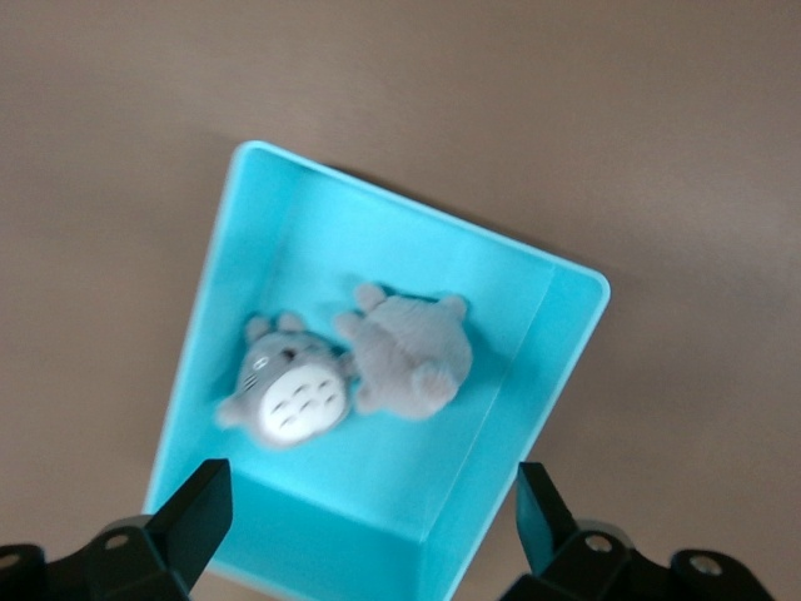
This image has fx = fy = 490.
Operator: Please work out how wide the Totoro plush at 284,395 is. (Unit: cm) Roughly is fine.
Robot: 9
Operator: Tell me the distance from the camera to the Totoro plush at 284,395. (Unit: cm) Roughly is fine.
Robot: 37
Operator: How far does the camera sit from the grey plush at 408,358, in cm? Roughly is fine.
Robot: 35
